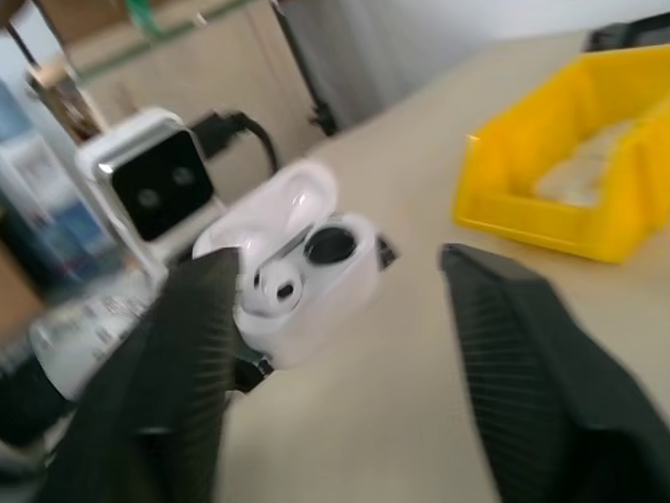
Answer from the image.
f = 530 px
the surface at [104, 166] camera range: 198 millimetres
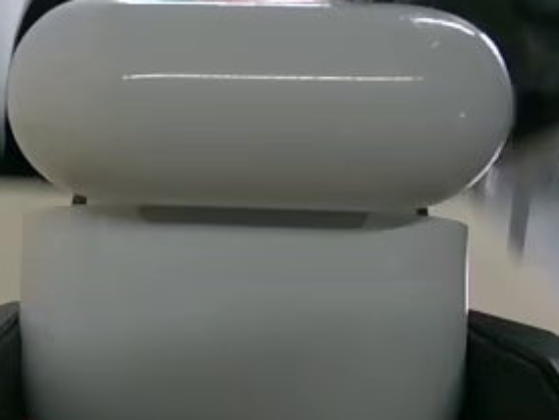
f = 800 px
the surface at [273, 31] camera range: 85 millimetres
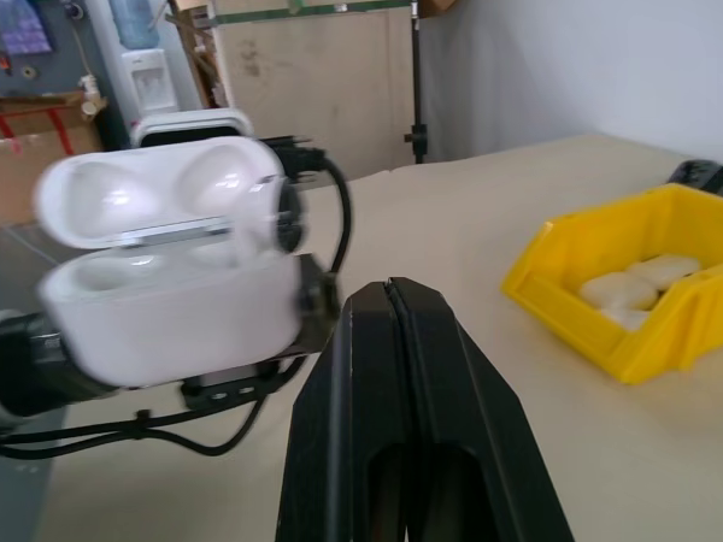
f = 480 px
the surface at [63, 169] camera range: 131 millimetres
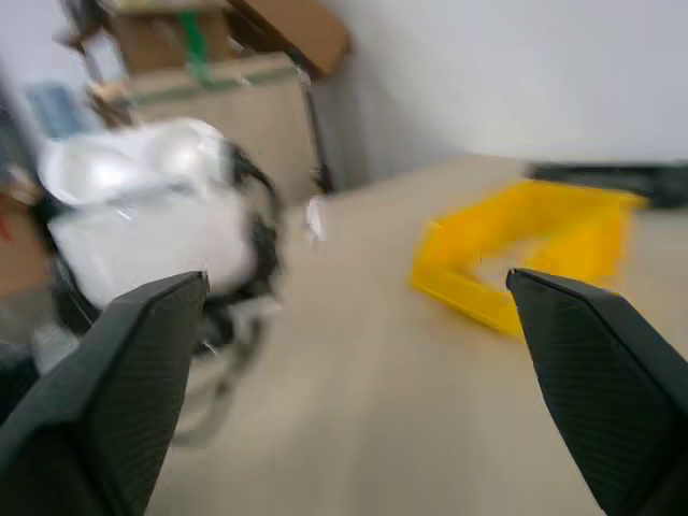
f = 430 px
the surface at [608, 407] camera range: 67 millimetres
